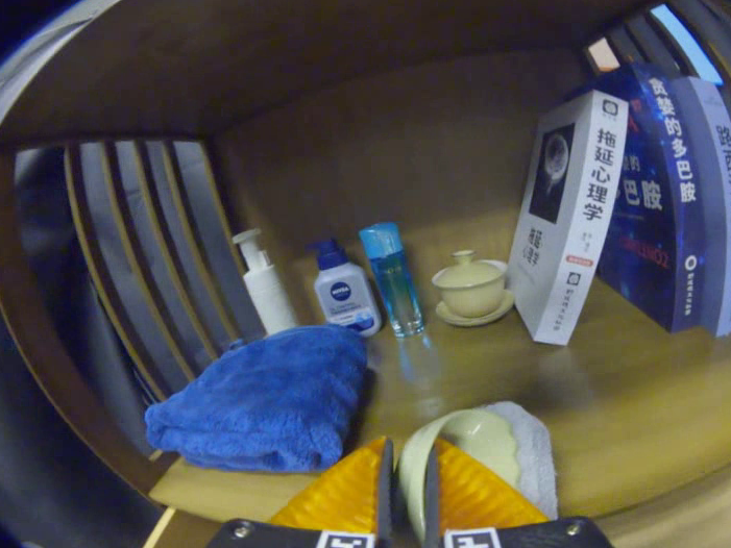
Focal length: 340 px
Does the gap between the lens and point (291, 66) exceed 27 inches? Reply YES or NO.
NO
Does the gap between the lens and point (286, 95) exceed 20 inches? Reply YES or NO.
NO
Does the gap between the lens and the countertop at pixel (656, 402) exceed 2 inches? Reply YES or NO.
YES
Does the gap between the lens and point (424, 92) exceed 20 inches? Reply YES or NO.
NO
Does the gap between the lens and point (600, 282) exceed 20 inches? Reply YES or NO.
NO
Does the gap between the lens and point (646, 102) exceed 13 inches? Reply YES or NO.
NO
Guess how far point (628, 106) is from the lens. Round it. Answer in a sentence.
In this image, the depth of point (628, 106) is roughly 7 inches.
